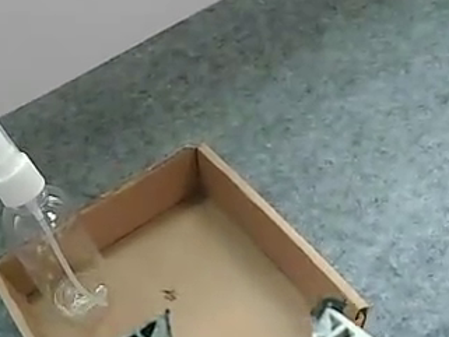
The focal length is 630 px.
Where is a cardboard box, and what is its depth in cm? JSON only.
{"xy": [192, 244], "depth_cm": 40.5}
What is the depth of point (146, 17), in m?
0.522
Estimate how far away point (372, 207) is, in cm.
40.3
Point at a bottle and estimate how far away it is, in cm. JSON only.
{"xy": [52, 244], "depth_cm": 33.0}
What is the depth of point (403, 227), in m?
0.391
